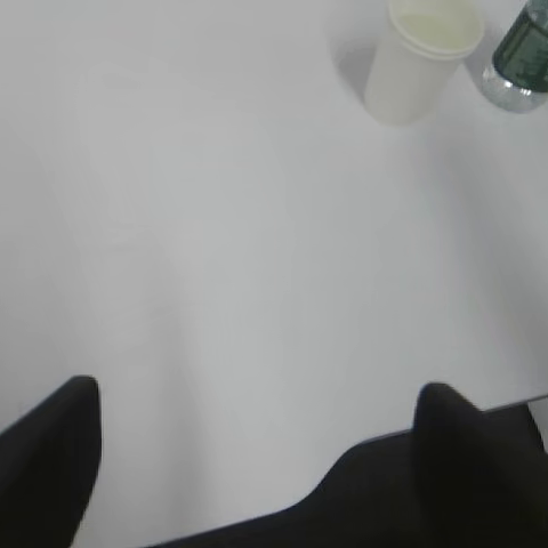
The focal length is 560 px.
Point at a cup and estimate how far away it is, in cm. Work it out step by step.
Pixel: (429, 34)
Edge pixels: (376, 48), (455, 69)
Apparent size = √((455 - 376)² + (69 - 48)²) = 82 px
Real size ≈ 5.8 cm
Distance from the camera = focal length · real size / apparent size = 560 · 5.8 / 82 = 39.6 cm
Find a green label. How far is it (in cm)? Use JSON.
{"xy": [536, 59], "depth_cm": 42.8}
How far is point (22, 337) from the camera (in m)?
0.329
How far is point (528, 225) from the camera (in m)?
0.421
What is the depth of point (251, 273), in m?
0.370
